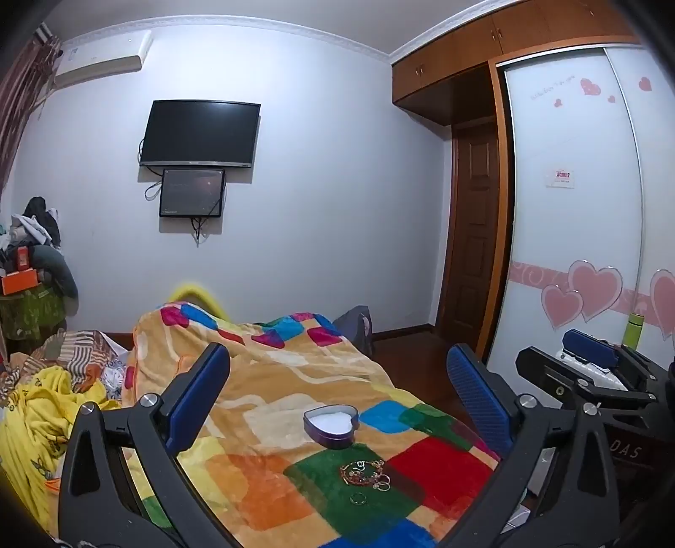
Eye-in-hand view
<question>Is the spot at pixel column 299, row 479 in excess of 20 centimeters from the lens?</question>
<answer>yes</answer>
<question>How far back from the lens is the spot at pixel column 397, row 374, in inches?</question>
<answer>About 64.5 inches from the camera.</answer>
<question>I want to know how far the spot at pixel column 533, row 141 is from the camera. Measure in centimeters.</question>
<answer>The spot at pixel column 533, row 141 sits about 87.3 centimeters away.</answer>
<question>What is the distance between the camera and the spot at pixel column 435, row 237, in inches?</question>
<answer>Roughly 87.6 inches from the viewpoint.</answer>
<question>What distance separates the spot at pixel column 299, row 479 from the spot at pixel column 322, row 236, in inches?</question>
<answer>Approximately 61.6 inches.</answer>
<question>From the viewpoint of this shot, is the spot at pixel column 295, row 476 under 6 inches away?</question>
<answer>no</answer>
